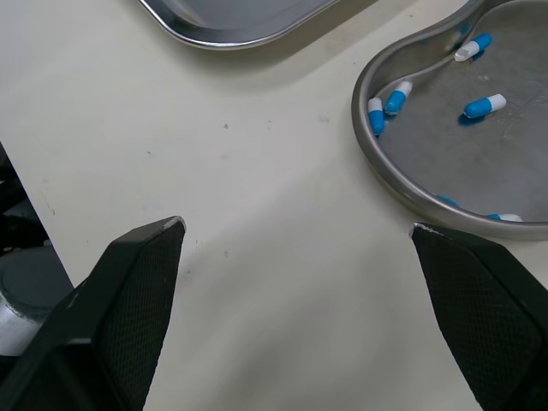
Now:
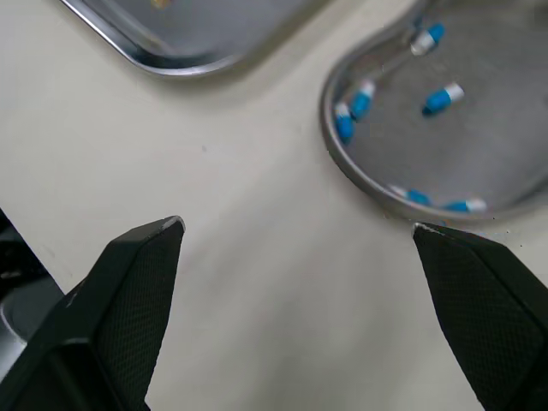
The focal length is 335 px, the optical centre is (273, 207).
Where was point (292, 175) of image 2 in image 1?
[315, 166]
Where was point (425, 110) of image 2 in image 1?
[463, 117]
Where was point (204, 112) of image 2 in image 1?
[231, 92]
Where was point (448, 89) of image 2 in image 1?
[491, 98]
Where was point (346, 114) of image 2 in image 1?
[379, 110]
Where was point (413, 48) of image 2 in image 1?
[457, 54]
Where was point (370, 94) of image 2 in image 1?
[406, 93]
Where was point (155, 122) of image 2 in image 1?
[179, 96]
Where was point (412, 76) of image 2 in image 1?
[452, 82]
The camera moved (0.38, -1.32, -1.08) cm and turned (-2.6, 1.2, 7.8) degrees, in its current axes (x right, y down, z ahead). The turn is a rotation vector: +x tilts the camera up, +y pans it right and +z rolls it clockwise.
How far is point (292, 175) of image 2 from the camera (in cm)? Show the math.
Match in image 1: (315, 166)
Lens distortion: small
With the camera's turn undone = (315, 166) rotated by (2.6, -1.2, -7.8) degrees = (301, 146)
Disparity in y = 146 - 175 = -29 px
Pixels from centre = 146 - 207 = -61 px
Depth = (focal length · move down - pixels from centre · move ahead) / disparity = (335 · (-1.32) - (-61) · (-1.08)) / (-29) = (-442.2 - 65.88) / (-29) = -508.08 / (-29) = 17.5 cm
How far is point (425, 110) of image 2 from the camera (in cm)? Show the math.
Match in image 1: (463, 117)
Lens distortion: small
With the camera's turn undone = (463, 117) rotated by (2.6, -1.2, -7.8) degrees = (442, 77)
Disparity in y = 77 - 110 = -33 px
Pixels from centre = 77 - 207 = -130 px
Depth = (focal length · move down - pixels from centre · move ahead) / disparity = (335 · (-1.32) - (-130) · (-1.08)) / (-33) = (-442.2 - 140.4) / (-33) = -582.6 / (-33) = 17.7 cm
